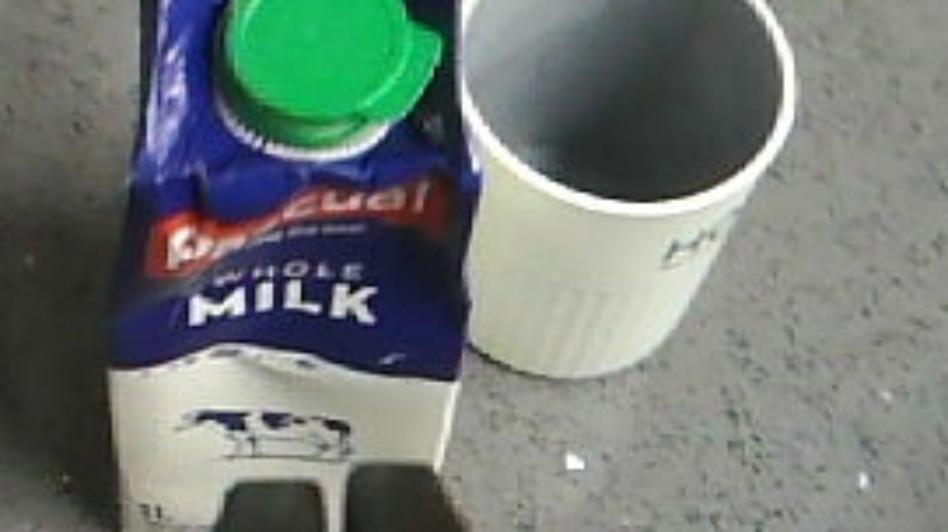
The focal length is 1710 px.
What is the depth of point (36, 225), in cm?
48.4
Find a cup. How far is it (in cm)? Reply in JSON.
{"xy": [620, 148], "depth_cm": 48.2}
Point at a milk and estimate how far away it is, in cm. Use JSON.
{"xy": [288, 218], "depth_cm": 30.7}
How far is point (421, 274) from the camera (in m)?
0.315
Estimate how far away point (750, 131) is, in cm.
41.4
